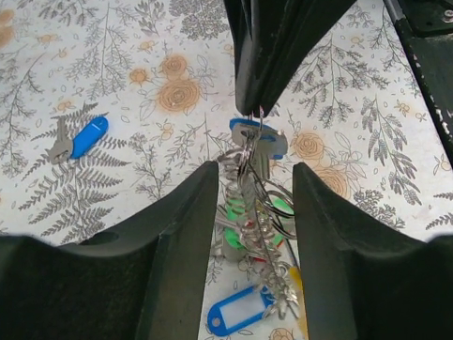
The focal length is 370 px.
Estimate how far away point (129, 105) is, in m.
0.367
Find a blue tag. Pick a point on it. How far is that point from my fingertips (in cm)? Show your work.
Where the fingertips would meet: pixel (252, 167), depth ≈ 14.9 cm
Blue tag: pixel (239, 310), depth ≈ 25.6 cm
Forward = object depth − fingertip depth = 25.6 − 14.9 = 10.7 cm
Right of the fingertips ≈ -1.2 cm
Down from the fingertips ≈ 11.4 cm
Straight-line distance = √(forward² + right² + down²) = √(10.7² + (-1.2)² + 11.4²) = 15.7 cm
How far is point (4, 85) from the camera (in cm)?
40.1
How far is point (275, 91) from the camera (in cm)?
13.5
